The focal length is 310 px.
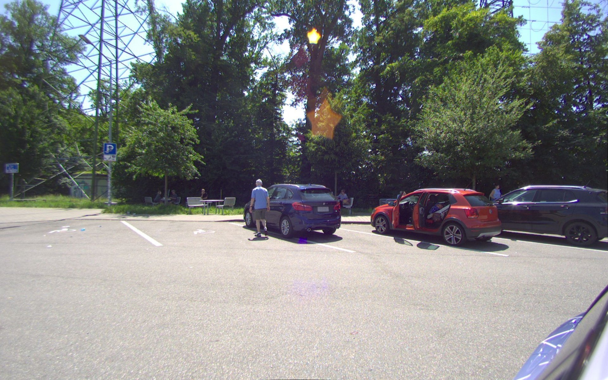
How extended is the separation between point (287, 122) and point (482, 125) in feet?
49.8

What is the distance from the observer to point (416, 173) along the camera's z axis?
77.7ft

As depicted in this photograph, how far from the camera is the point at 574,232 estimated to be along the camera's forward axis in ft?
27.9

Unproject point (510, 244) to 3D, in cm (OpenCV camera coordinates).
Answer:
(552, 148, 823)

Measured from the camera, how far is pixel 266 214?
970 centimetres

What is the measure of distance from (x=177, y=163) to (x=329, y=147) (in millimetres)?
9088

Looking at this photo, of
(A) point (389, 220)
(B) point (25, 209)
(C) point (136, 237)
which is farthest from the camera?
(B) point (25, 209)

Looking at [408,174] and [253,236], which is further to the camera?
[408,174]

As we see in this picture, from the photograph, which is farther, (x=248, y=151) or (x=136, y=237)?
(x=248, y=151)

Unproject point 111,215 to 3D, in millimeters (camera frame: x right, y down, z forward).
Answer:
(-9270, 1365, 15468)

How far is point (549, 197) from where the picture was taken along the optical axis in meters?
9.11

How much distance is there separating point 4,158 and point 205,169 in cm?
1639

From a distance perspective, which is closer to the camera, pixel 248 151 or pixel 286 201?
pixel 286 201

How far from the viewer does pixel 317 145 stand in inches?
721

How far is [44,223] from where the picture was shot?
12.3 m

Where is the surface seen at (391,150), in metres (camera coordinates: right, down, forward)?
(7.54, -2.84, 25.81)

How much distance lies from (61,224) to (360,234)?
36.4 feet

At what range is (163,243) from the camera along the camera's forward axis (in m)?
8.09

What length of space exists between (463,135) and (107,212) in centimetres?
1909

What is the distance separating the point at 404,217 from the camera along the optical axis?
10.5 metres

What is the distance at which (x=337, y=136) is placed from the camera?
701 inches

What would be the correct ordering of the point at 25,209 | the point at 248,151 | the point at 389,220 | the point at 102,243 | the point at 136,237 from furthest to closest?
1. the point at 248,151
2. the point at 25,209
3. the point at 389,220
4. the point at 136,237
5. the point at 102,243

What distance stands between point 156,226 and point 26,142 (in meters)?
24.2
